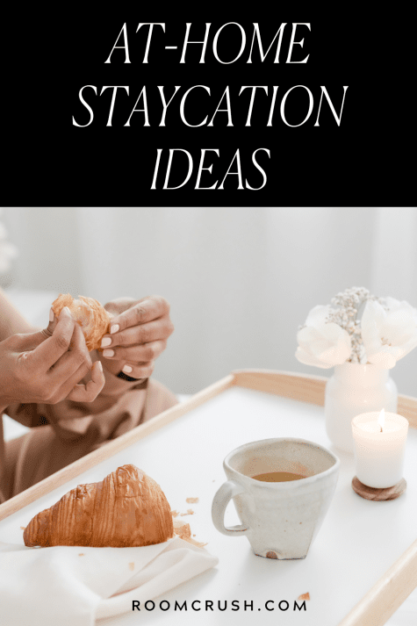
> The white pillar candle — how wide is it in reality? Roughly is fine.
5 cm
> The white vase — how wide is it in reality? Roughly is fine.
9 cm
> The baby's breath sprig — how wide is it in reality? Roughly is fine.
7 cm
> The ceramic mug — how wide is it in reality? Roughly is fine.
11 cm
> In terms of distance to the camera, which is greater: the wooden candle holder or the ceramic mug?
the wooden candle holder
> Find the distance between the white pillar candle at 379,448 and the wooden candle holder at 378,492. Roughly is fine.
5 cm
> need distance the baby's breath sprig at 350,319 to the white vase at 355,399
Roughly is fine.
9 cm
